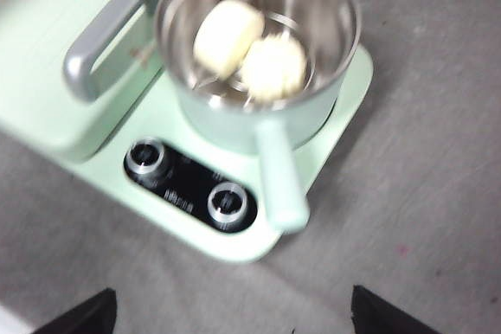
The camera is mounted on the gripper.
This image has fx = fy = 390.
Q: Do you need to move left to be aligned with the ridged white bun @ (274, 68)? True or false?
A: False.
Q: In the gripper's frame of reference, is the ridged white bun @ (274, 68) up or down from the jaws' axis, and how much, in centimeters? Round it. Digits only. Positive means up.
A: 6
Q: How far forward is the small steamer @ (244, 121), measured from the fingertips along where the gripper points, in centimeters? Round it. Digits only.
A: 19
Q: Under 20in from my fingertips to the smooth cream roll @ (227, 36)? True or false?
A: True.
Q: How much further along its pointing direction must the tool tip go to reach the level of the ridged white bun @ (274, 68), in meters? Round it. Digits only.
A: 0.22
